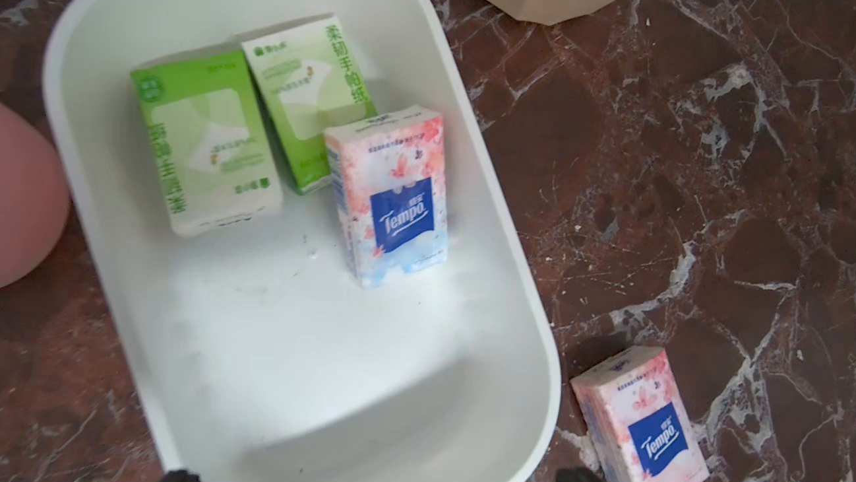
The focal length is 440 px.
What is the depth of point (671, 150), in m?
0.32
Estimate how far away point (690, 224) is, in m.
0.31
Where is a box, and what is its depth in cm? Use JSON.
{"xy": [295, 369], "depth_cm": 23.3}
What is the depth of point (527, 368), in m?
0.21
